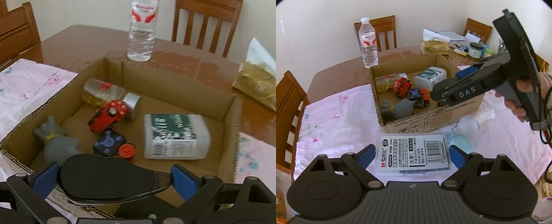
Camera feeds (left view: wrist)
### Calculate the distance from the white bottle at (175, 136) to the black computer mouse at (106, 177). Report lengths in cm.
12.9 cm.

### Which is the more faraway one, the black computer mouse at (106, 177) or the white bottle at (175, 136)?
The white bottle.

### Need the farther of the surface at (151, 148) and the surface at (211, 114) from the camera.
The surface at (211, 114).

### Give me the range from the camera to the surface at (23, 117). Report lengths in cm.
31.2 cm.

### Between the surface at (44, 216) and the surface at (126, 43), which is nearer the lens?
The surface at (44, 216).

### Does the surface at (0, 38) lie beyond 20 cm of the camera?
Yes.

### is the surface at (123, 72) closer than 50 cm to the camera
Yes.

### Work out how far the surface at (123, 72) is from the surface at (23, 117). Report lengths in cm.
20.1 cm.

